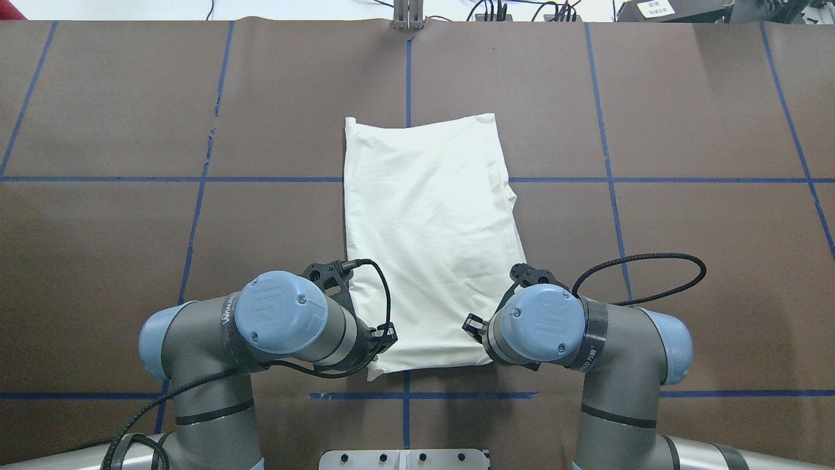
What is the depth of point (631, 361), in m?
0.464
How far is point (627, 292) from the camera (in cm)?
82.2
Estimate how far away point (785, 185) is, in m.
0.900
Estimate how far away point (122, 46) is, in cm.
100.4
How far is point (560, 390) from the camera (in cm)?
76.3
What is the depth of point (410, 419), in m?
0.743
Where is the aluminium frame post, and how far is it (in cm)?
(408, 15), 99.1 cm
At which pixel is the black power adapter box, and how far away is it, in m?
(641, 11), 1.105 m
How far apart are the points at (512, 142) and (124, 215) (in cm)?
76.4
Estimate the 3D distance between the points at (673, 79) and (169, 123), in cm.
106.8
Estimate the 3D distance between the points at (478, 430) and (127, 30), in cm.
111.7
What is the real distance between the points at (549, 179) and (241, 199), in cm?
60.3
